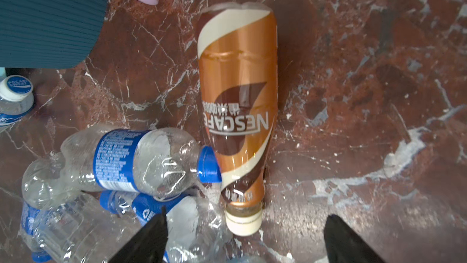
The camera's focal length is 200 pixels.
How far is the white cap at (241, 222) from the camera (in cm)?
16.6
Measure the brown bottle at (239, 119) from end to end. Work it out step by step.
True span ≈ 16.2 cm
Opposite edges: (236, 3), (242, 235)
Span in the image = sqrt((242 - 236)^2 + (235 - 3)^2) = 232 px
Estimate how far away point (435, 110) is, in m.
0.137
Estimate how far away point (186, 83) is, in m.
0.213
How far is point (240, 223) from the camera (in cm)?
16.3
